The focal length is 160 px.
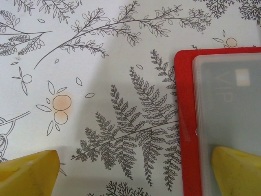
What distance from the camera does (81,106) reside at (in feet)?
0.350

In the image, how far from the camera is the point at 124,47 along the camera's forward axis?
11.2 centimetres

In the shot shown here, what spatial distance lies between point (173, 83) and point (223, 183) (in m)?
0.064

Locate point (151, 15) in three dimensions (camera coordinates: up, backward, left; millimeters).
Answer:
(61, -116, -14)

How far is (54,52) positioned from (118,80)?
0.166 feet

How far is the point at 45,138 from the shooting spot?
104 mm

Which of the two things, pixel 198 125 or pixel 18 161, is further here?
pixel 198 125

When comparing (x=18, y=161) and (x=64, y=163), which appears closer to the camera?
(x=18, y=161)

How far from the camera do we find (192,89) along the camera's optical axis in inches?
4.06

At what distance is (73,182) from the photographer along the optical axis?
3.94 inches

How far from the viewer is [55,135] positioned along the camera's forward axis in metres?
0.104

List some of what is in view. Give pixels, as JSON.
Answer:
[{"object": "clear pocket", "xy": [228, 114]}]

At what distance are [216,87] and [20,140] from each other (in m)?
0.132

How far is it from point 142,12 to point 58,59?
0.070 metres

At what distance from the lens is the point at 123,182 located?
0.100m

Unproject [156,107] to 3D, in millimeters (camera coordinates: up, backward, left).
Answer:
(-6, -106, -16)

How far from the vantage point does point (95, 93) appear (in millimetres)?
108
